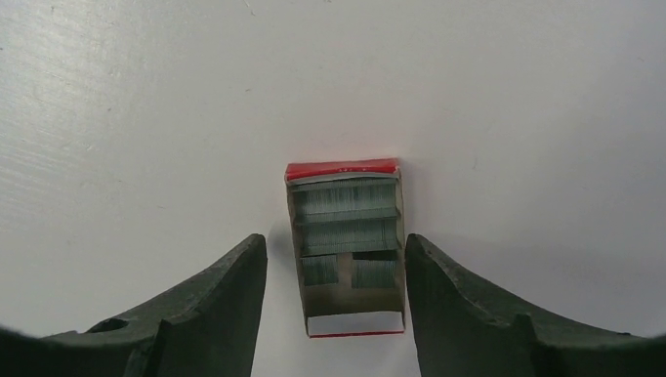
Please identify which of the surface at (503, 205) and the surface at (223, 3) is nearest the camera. the surface at (223, 3)
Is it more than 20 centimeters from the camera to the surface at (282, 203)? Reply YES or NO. NO
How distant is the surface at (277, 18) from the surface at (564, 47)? 9.0 centimeters
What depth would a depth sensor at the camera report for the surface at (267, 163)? 14.5 centimeters
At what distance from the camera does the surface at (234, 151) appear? 14.4 centimeters
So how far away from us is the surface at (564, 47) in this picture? 13.0 centimeters
